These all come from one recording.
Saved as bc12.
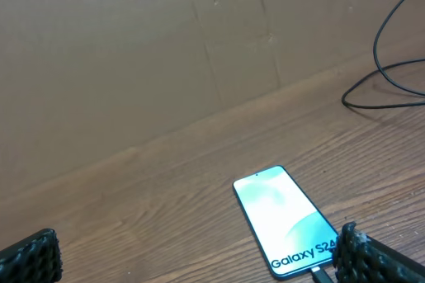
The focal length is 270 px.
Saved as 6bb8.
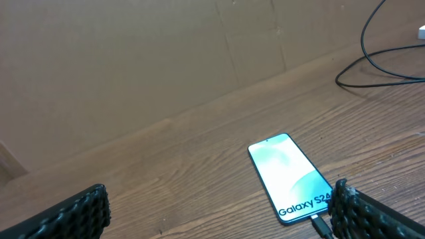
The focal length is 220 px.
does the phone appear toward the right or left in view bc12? right
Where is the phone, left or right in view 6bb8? right
